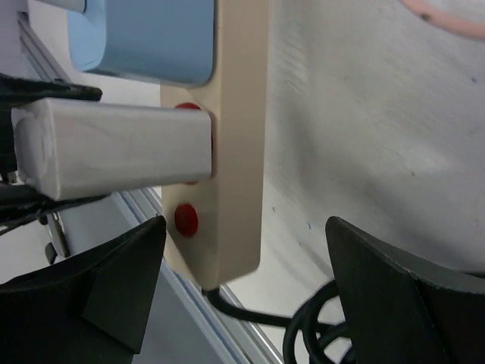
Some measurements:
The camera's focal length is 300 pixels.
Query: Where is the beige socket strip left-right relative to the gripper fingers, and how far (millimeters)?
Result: Relative to the jaws, the side-to-side position of the beige socket strip is 9 mm to the left.
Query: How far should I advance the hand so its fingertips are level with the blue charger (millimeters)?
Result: The axial distance from the jaws to the blue charger is 14 mm.
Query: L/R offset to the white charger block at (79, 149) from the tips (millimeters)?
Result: The TCP must translate sideways to align with the white charger block, by 47 mm to the left.
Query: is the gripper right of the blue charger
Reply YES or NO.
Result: YES.
